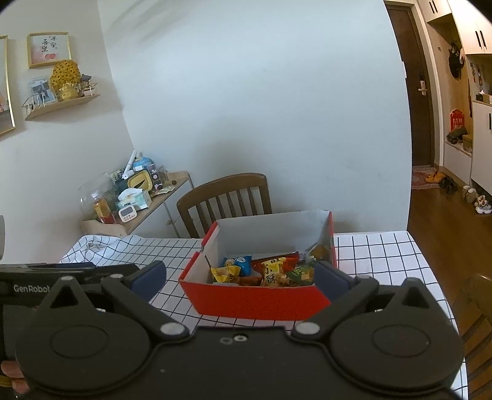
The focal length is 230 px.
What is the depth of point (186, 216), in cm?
108.5
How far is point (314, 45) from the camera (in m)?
0.841
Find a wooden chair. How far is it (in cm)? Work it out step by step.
Pixel: (232, 185)
Edges: (180, 217), (268, 187)
Span in pixels = √((268 - 180)² + (217 - 187)²) = 93 px
Physical span ≈ 45.1 cm
Distance = focal length × physical span / span in pixels = 230 × 45.1 / 93 = 111.5 cm
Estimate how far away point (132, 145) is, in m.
1.353
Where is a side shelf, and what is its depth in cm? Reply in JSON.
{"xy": [158, 199], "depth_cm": 111.7}
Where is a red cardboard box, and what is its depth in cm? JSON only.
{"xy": [255, 300], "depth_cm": 36.3}
